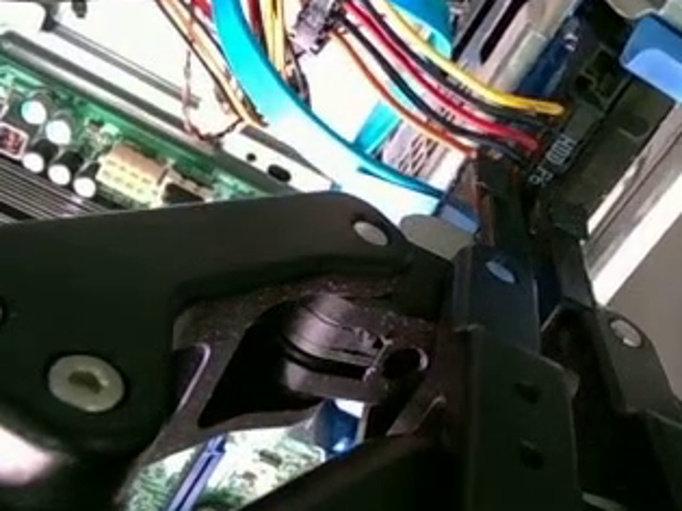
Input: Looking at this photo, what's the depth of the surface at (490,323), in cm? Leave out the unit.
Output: 10.5
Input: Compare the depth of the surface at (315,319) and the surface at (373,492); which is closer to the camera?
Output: surface at (373,492)
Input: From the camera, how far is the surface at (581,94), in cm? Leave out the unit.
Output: 15.3
